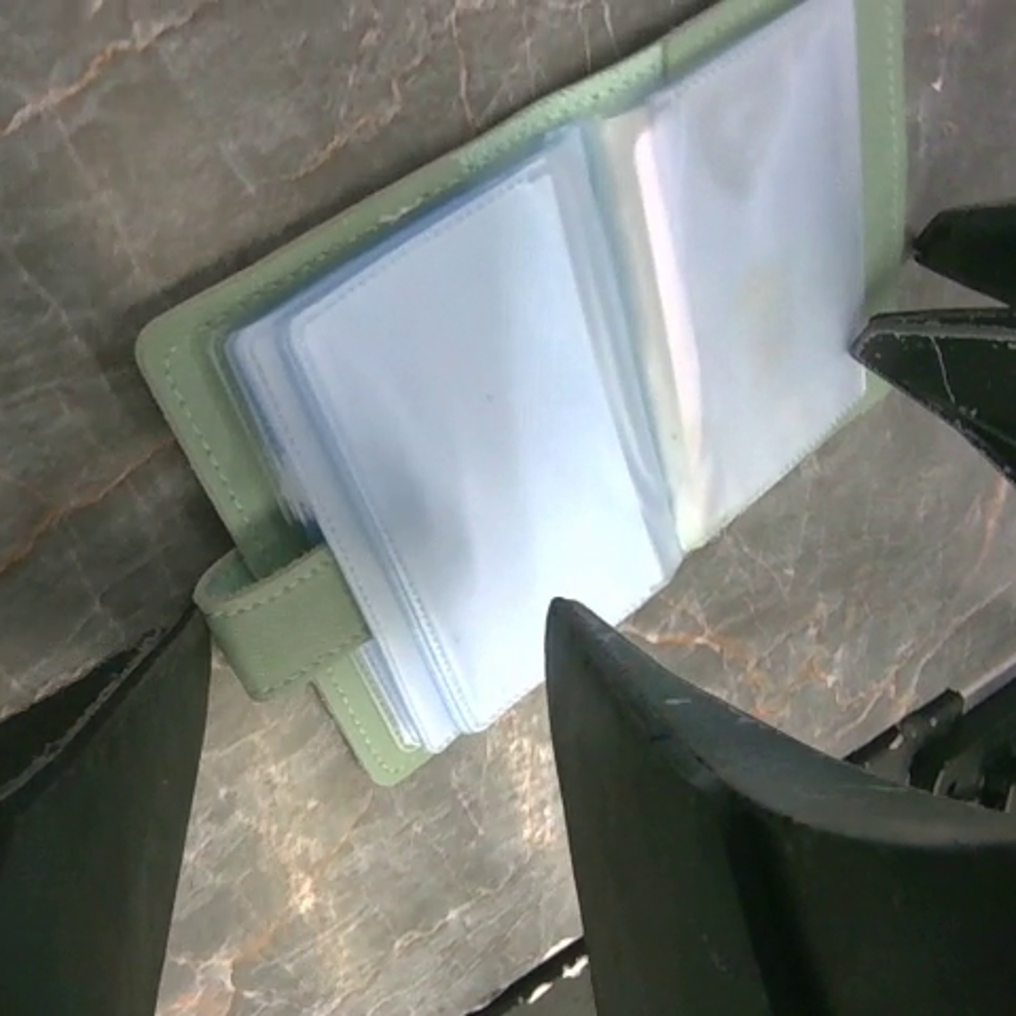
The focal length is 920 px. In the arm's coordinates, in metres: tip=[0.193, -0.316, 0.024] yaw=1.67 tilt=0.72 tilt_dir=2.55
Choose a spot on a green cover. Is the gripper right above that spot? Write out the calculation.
Green cover: pixel (274, 597)
Where the gripper would land: (360, 614)
Error right in the image ≈ -0.015 m
Error up in the image ≈ 0.005 m
Image right, in the arm's axes = (cos(yaw), sin(yaw)) = (cos(1.67), sin(1.67)) = (-0.099, 0.995)
Image up, in the arm's axes = (-sin(yaw), cos(yaw)) = (-0.995, -0.099)
Move = error right * image right + error up * image up = -0.015 * (-0.099, 0.995) + 0.005 * (-0.995, -0.099) = (-0.003, -0.015) m
New position = tip + move = (0.193, -0.316) + (-0.003, -0.015) = (0.190, -0.331) m
Distance to move = sqrt((-0.003)^2 + (-0.015)^2) = 0.015 m
Lined up (within 0.02 m)? 0.015 < 0.02, so yes
